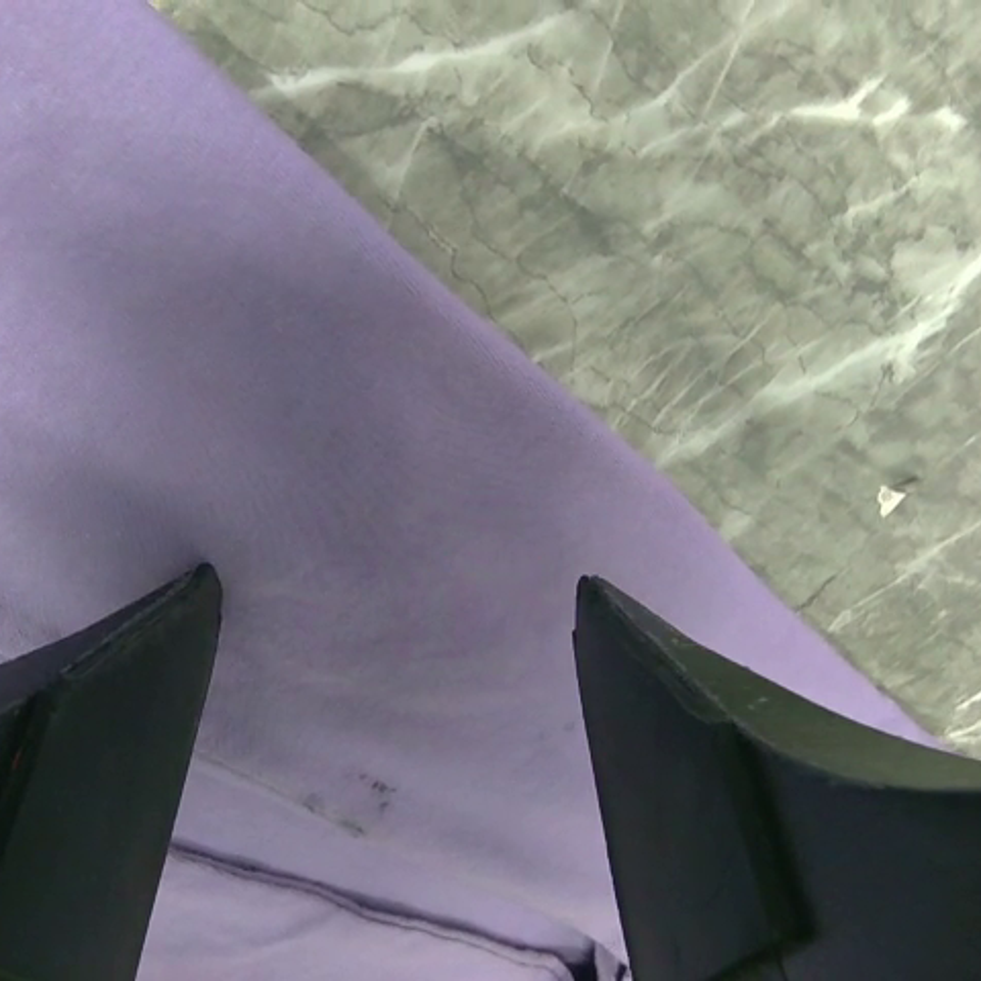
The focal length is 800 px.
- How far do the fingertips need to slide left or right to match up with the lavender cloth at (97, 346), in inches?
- 1.8 in left
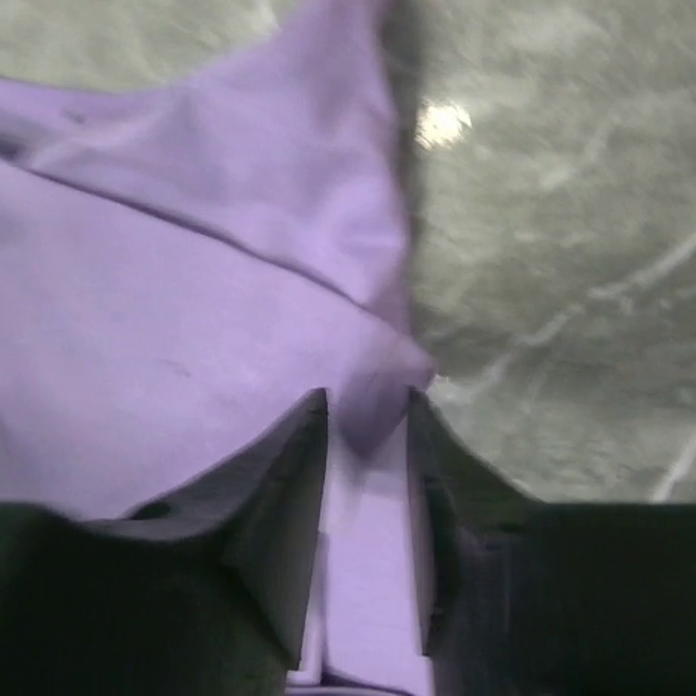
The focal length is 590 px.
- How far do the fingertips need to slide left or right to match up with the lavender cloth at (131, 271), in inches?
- 2.9 in left
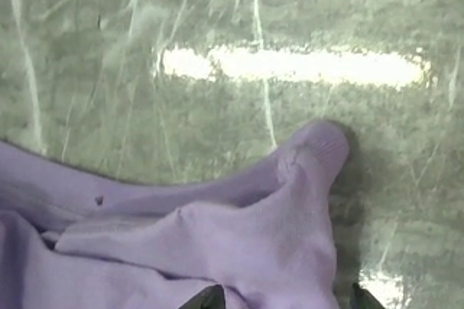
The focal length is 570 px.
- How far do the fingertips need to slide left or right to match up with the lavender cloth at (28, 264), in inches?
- 4.6 in left
